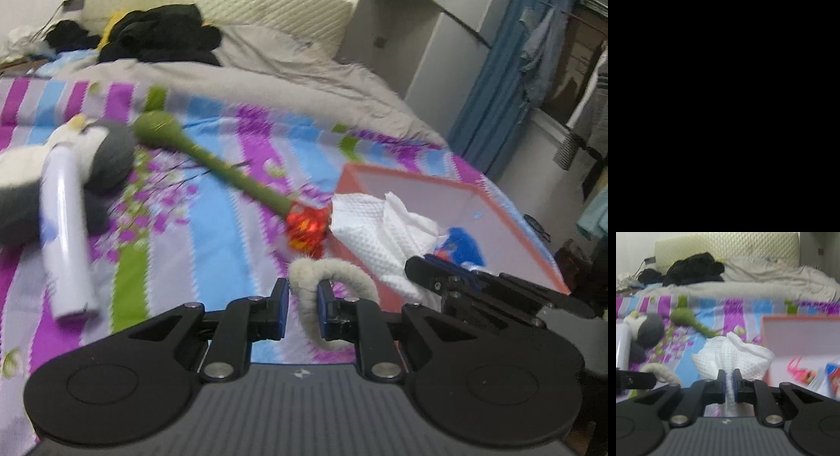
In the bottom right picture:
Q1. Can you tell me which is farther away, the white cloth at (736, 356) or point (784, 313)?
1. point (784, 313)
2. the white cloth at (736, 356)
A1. 1. point (784, 313)

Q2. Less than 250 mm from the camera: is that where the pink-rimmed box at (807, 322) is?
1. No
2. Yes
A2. 1. No

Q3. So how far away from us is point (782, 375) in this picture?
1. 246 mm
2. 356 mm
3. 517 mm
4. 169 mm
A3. 2. 356 mm

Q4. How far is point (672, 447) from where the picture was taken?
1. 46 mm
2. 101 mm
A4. 1. 46 mm

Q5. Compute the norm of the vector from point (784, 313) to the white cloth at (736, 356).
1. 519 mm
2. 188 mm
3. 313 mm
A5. 1. 519 mm

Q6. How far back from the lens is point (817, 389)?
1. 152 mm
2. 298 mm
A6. 2. 298 mm

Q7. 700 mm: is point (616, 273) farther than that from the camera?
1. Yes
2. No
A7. 1. Yes

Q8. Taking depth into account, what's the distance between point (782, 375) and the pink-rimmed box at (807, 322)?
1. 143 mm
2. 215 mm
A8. 1. 143 mm

